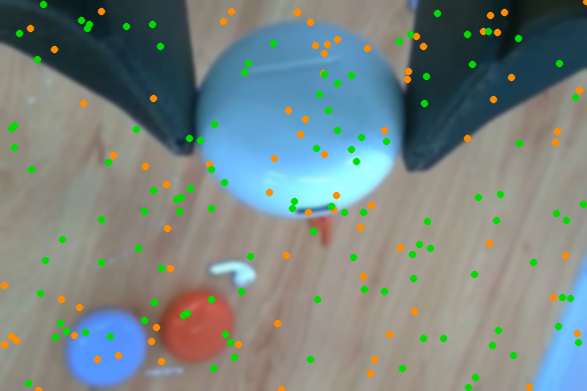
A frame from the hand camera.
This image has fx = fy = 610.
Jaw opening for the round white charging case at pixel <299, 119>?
Just about 1.8 inches.
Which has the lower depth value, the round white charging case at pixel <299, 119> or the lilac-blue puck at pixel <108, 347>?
The round white charging case, it seems.
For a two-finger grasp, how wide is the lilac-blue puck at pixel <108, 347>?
That'd be about 1.9 inches.
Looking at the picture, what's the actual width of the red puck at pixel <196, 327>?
1.9 inches wide.
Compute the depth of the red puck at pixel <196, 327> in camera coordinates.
Maybe 15.7 inches.
